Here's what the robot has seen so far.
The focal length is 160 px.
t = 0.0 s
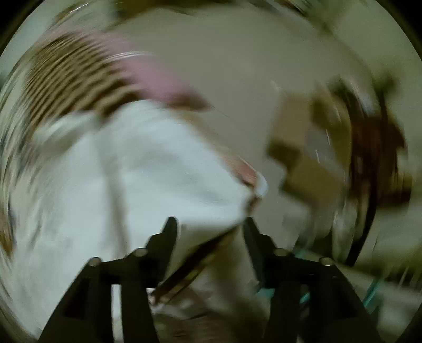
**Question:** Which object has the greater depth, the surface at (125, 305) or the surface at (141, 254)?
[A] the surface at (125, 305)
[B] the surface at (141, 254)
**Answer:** [B]

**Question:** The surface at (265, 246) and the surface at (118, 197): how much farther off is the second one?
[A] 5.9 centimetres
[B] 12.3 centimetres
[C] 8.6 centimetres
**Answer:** [C]

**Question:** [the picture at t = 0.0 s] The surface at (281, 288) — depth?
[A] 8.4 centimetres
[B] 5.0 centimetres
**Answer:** [B]

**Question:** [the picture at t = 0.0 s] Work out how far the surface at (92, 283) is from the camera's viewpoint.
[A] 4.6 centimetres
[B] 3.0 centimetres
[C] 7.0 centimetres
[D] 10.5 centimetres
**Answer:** [A]

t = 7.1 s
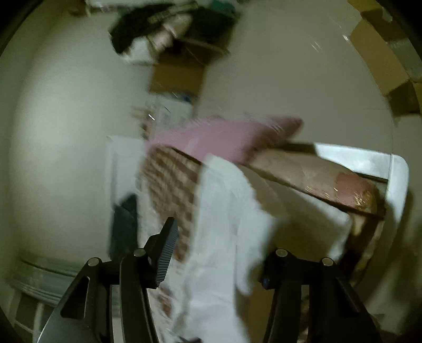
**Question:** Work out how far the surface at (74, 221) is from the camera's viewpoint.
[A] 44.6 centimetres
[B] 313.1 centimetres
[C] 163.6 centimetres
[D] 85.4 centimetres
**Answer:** [C]

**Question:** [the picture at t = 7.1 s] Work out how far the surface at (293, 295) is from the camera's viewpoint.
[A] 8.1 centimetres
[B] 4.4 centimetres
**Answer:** [B]

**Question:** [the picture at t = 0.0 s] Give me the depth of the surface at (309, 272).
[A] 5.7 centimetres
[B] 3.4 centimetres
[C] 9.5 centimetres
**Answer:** [A]

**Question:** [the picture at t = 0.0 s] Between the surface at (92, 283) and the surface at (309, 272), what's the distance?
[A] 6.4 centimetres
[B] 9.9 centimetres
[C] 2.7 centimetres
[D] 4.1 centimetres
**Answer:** [B]

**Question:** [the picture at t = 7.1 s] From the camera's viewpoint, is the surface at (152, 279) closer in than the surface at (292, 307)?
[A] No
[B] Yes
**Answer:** [A]

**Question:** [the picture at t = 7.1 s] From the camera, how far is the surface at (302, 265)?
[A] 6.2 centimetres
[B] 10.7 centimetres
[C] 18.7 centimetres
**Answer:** [A]

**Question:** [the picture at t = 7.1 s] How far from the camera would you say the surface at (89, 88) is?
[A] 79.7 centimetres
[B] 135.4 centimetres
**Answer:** [B]

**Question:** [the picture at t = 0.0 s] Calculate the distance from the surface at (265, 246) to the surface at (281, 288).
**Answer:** 2.9 centimetres

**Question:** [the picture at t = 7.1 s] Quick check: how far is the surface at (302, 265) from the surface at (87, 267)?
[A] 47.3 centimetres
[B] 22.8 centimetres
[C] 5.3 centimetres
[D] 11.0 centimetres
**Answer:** [D]

